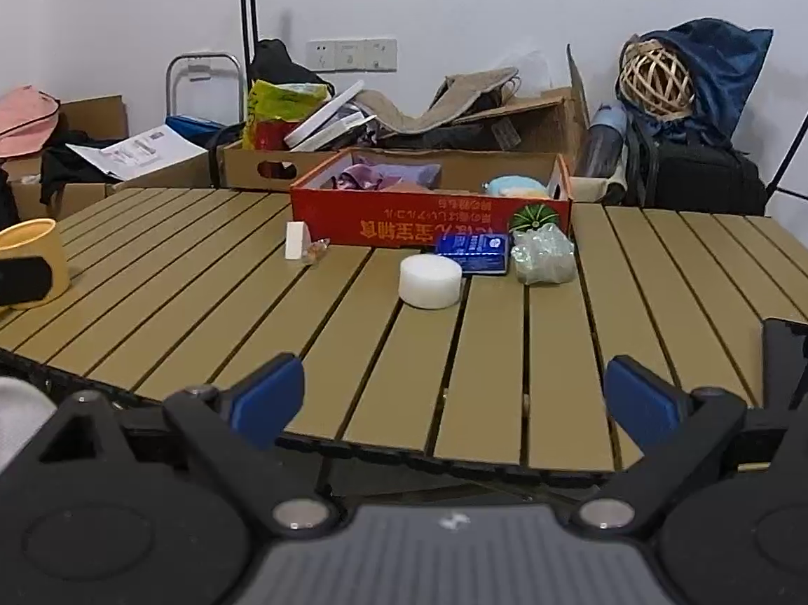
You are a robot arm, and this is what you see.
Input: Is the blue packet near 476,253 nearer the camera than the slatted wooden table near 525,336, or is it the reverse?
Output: The slatted wooden table.
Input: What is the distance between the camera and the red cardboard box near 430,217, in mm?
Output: About 589 millimetres.
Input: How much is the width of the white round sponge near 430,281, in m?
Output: About 0.060 metres.
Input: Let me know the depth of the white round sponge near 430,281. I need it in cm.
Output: About 48.5 centimetres.
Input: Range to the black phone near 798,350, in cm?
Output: About 37.6 centimetres.
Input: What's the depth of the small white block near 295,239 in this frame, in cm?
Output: About 58.3 centimetres.
